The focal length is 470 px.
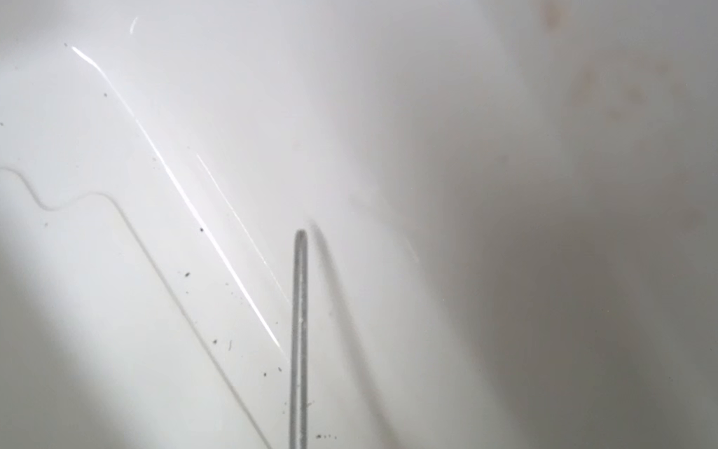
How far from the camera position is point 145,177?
152 millimetres

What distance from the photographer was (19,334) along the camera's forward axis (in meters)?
0.127

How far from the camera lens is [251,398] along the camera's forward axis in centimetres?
15.0

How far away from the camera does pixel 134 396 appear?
0.445 ft

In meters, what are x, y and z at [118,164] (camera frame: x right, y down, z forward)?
(-0.080, -0.018, 0.150)

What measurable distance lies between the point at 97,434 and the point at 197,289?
52 millimetres

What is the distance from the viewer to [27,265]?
0.436ft

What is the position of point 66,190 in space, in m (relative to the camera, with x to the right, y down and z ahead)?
(-0.094, -0.010, 0.142)

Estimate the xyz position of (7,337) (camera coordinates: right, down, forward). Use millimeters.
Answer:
(-105, 31, 125)

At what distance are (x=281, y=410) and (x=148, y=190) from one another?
0.082 meters

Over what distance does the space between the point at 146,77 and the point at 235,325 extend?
0.081 m

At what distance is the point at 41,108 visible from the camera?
14.5 cm

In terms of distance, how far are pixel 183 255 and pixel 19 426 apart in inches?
2.66

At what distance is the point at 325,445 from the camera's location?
0.152 metres

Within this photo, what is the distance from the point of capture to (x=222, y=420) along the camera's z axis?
14.5cm

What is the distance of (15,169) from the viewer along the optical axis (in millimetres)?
138

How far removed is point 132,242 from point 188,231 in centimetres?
1.8
